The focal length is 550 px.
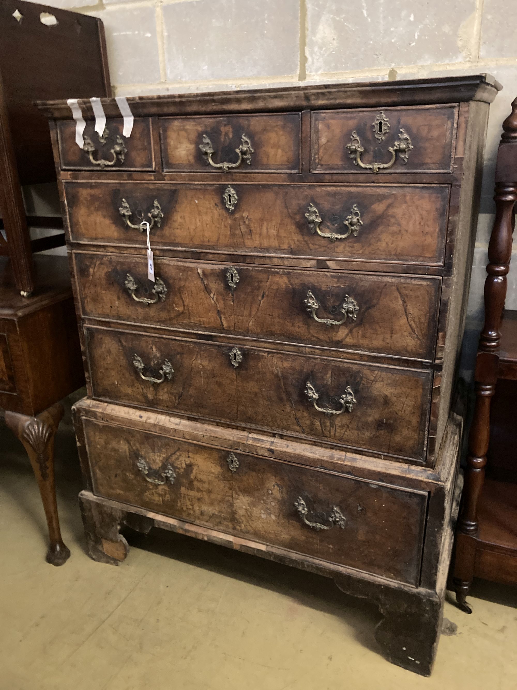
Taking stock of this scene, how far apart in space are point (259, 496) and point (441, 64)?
52.0 inches

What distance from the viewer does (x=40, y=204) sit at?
2.32 meters

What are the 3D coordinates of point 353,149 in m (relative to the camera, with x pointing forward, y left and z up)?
(1.14, -0.20, 0.41)

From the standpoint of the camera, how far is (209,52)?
1.82 meters

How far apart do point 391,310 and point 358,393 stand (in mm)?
222

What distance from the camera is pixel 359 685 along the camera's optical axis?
54.4 inches

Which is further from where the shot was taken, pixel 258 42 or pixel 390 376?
pixel 258 42

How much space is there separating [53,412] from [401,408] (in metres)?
1.08

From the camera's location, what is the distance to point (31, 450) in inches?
66.9

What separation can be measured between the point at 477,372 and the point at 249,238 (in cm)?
67

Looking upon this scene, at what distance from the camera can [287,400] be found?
1391mm

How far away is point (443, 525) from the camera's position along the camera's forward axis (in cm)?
130

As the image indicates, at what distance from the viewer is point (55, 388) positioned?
1748 millimetres

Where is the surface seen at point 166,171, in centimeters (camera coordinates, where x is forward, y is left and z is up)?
(133, 22, 42)

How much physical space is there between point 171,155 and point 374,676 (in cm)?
141

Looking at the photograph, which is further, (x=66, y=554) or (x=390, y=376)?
(x=66, y=554)

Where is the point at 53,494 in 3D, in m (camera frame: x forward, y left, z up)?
(1.77, 0.66, -0.48)

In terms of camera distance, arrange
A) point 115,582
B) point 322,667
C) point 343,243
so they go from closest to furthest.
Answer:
point 343,243
point 322,667
point 115,582

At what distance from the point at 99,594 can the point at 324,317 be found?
113 cm

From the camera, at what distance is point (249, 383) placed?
1.42m

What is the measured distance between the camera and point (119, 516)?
5.64 feet

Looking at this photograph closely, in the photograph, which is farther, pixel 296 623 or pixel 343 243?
pixel 296 623

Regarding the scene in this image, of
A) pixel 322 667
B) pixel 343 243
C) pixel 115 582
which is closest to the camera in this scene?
pixel 343 243
